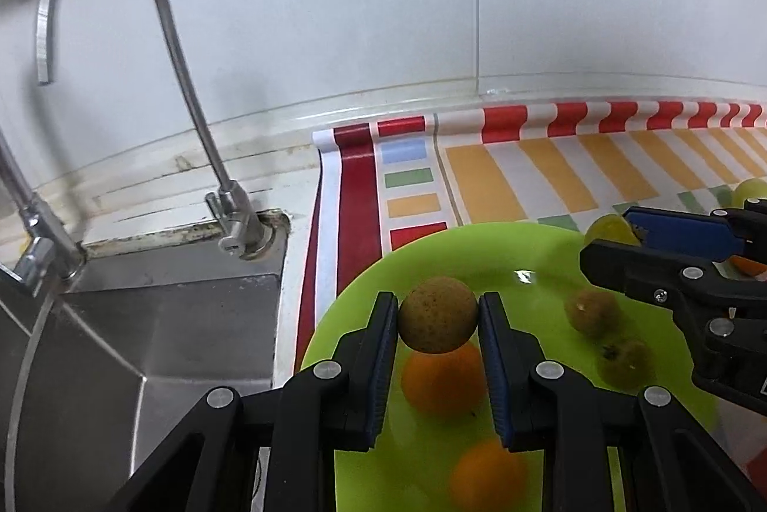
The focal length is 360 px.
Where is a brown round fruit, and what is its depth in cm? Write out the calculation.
Position in the image: (438, 321)
Opposite edges: (438, 275), (438, 354)
Size in pixels = 354 - 275 = 79 px
Real size: about 2.6 cm
Depth = focal length * real size / size in pixels = 360 * 2.6 / 79 = 11.8 cm
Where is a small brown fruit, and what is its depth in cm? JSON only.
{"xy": [586, 311], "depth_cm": 17.7}
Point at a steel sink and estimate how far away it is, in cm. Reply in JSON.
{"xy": [147, 340], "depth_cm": 21.0}
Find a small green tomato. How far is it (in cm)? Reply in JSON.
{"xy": [624, 361], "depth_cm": 15.1}
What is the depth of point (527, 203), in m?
0.281
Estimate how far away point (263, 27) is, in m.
0.252
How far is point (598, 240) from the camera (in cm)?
12.7
